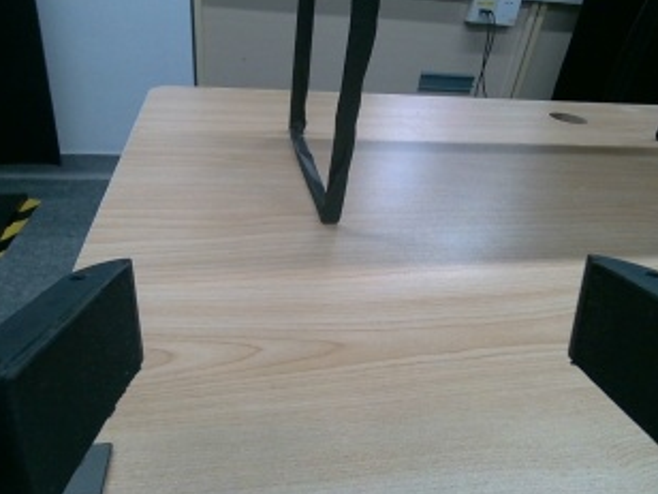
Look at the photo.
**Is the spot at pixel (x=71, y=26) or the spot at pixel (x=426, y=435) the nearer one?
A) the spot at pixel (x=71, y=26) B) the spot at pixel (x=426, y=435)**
B

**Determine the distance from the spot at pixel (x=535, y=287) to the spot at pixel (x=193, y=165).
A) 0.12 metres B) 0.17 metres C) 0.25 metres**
C

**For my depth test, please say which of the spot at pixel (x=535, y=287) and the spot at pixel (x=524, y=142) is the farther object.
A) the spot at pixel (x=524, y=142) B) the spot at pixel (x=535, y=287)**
A

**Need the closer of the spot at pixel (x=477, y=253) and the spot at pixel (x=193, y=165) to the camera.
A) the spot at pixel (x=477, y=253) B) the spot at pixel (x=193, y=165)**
A

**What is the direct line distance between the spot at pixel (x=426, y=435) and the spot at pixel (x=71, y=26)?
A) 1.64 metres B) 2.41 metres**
A

